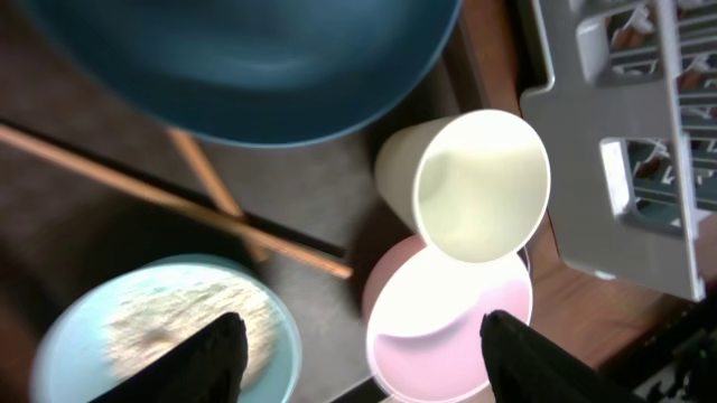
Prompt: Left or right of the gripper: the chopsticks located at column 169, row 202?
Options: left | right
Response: left

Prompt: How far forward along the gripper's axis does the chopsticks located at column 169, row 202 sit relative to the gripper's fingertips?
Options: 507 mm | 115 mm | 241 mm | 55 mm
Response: 115 mm

